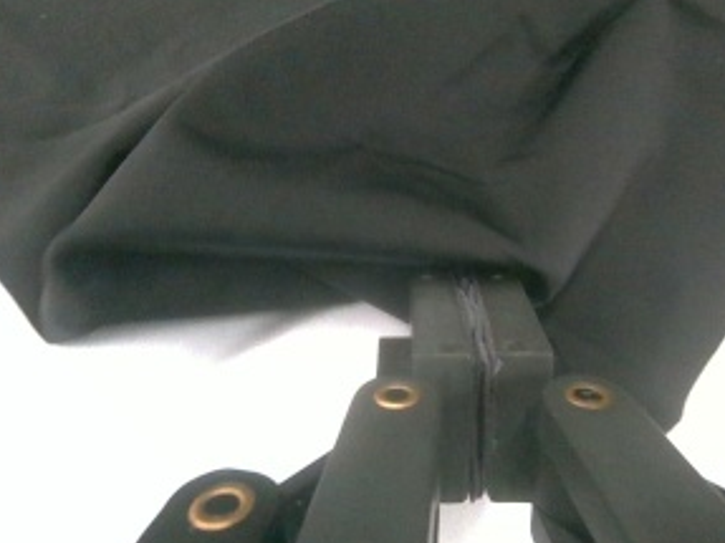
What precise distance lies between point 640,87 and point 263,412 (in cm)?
10.5

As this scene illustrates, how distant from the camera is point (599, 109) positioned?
114 mm

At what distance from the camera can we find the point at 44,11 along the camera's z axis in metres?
0.114

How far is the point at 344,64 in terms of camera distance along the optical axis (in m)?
0.097

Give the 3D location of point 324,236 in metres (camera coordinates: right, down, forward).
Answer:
(-0.006, -0.006, 0.094)

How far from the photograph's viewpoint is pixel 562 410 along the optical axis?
6.5cm

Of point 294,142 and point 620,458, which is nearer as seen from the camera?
point 620,458

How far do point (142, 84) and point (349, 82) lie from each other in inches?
1.58

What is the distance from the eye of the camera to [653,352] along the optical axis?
0.100m

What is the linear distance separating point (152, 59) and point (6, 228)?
42mm

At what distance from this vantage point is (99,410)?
0.107 meters

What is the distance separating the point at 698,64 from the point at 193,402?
0.136m

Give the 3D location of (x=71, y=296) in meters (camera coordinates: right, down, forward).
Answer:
(-0.045, 0.004, 0.090)

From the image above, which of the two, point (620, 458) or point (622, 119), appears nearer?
point (620, 458)

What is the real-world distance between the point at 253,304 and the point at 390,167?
0.112ft

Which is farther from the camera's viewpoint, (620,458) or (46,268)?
(46,268)

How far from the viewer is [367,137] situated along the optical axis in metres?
0.098

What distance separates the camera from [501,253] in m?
0.099

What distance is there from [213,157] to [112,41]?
40mm

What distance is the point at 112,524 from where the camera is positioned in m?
0.101

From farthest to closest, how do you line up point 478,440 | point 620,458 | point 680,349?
point 680,349 > point 478,440 > point 620,458

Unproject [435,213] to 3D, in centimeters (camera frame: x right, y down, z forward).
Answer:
(1.4, -1.1, 10.0)

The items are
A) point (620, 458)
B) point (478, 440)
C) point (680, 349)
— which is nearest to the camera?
point (620, 458)
